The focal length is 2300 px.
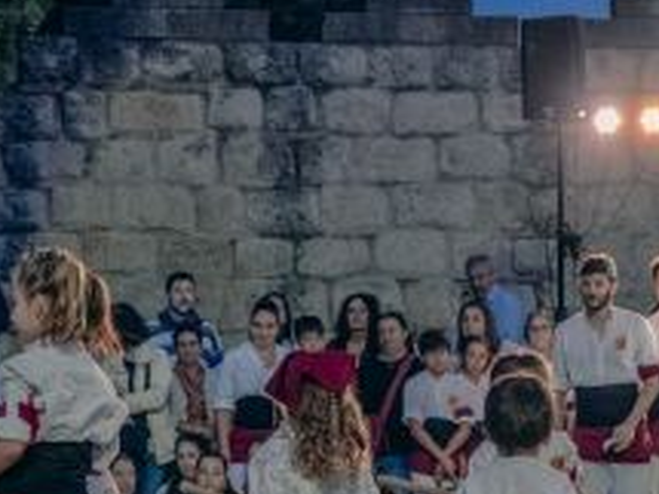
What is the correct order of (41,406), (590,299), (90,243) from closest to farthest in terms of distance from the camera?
(41,406)
(590,299)
(90,243)

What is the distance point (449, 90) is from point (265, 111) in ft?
4.97

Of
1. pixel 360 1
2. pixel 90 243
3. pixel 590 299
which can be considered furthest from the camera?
pixel 360 1

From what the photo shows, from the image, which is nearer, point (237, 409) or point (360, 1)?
point (237, 409)

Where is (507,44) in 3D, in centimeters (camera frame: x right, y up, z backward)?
(143, 163, -1869)

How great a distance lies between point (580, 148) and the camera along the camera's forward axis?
61.1ft

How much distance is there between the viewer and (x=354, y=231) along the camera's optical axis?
18127 millimetres

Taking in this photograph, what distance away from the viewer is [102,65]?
58.6 ft

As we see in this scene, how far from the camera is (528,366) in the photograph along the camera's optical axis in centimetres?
799

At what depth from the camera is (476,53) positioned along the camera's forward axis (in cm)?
1856

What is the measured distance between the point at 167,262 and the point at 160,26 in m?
1.84

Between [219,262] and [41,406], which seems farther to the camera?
[219,262]

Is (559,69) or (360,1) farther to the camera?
(360,1)

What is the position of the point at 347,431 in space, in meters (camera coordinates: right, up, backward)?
(0.06, -0.60, -7.54)

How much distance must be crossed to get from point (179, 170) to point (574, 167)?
3.21 meters

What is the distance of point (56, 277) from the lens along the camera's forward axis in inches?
290

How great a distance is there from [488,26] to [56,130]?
3.61 metres

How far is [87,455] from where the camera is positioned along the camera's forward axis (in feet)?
24.3

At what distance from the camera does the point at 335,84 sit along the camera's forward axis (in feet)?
59.9

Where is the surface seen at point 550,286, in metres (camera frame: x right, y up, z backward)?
(1.76, -0.32, -18.45)

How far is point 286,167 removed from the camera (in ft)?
59.4

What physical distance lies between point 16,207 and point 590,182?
4.61 meters

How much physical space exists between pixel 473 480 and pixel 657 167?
11751 mm
